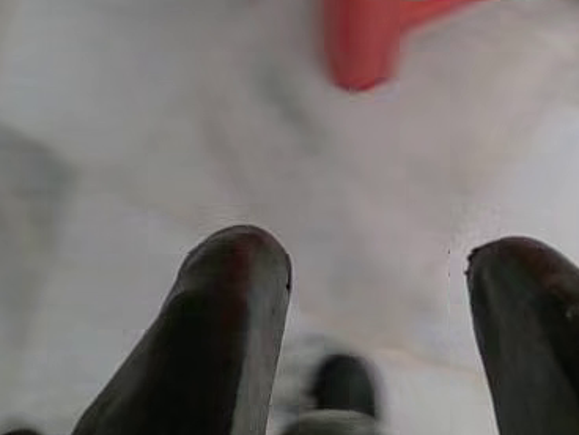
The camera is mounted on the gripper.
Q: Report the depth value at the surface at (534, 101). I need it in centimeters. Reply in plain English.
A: The surface at (534, 101) sits 61.2 centimetres from the camera.
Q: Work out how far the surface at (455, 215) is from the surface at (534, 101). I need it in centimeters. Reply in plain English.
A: The surface at (534, 101) lies at a distance from the surface at (455, 215) of about 13.8 centimetres.
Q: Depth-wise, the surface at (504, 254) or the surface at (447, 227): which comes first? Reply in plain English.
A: The nearer to the camera, of the surface at (504, 254) and the surface at (447, 227), is the surface at (504, 254).
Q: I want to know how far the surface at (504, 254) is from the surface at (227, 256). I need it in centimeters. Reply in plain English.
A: Taking depth into account, the surface at (504, 254) and the surface at (227, 256) are 4.0 centimetres apart.
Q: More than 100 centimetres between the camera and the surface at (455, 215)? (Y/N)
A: N
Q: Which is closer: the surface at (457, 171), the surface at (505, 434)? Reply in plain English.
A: Comparing how far the surface at (457, 171) and the surface at (505, 434) are from the camera, the nearer is the surface at (505, 434).
